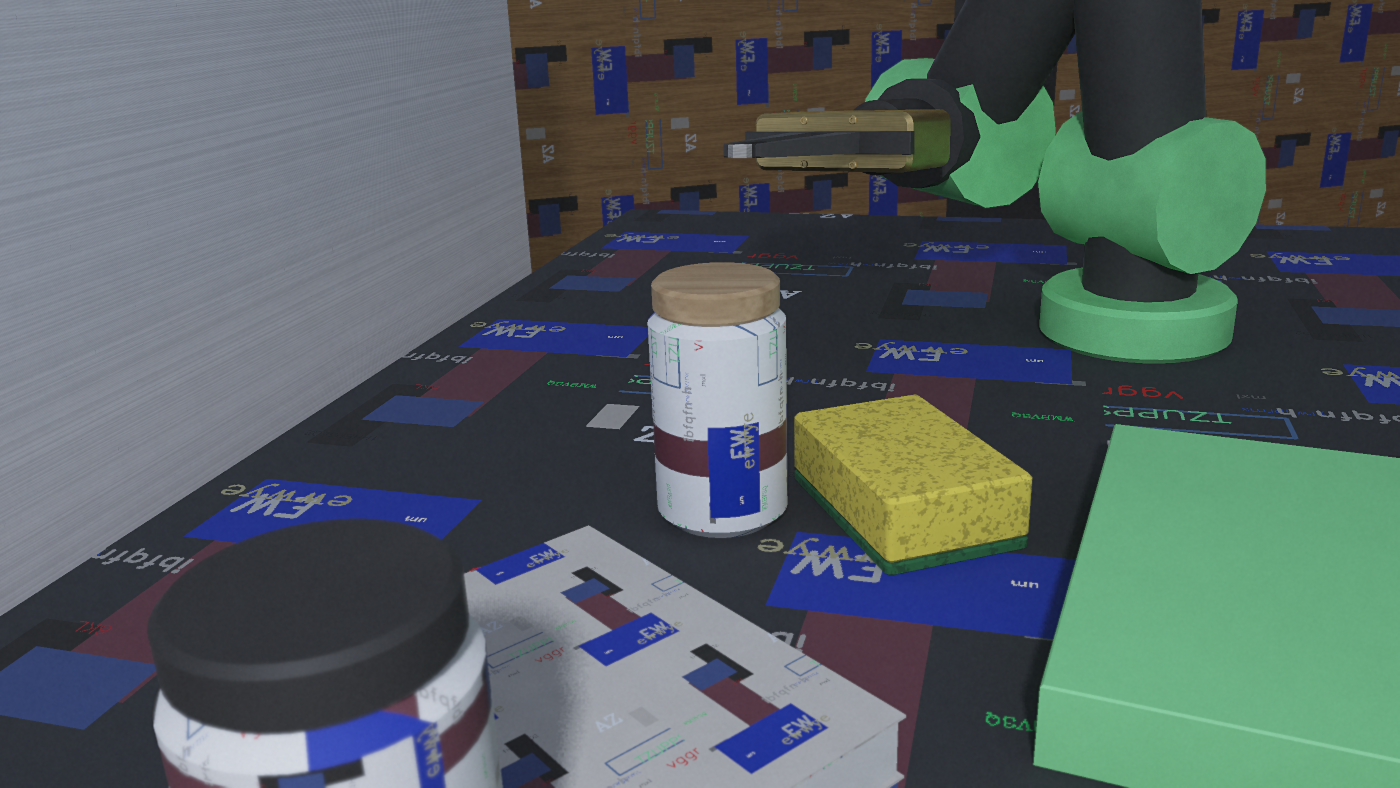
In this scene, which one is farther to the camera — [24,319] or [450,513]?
[24,319]

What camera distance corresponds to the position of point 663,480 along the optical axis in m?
0.554

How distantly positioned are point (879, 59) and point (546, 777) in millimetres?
2801

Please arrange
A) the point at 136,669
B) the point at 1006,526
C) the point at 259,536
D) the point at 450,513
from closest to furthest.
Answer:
1. the point at 259,536
2. the point at 136,669
3. the point at 1006,526
4. the point at 450,513

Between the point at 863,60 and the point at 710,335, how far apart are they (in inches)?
101.67

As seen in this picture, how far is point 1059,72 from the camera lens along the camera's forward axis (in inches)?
121.14

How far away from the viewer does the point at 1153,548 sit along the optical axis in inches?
18.24

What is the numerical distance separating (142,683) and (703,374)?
0.262m

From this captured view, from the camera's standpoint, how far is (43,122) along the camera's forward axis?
2.209 ft

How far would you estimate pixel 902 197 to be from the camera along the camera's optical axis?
3.083 m

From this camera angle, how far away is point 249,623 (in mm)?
216

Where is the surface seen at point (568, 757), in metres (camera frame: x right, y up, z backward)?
(-0.042, -0.116, -0.367)

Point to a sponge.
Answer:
(911, 483)

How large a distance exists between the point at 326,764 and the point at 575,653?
217 millimetres

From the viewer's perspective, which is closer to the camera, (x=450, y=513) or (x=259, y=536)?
(x=259, y=536)

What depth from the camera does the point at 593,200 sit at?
2.871m

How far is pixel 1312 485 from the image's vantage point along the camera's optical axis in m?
0.511

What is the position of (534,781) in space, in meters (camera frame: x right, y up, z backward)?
(-0.051, -0.120, -0.357)
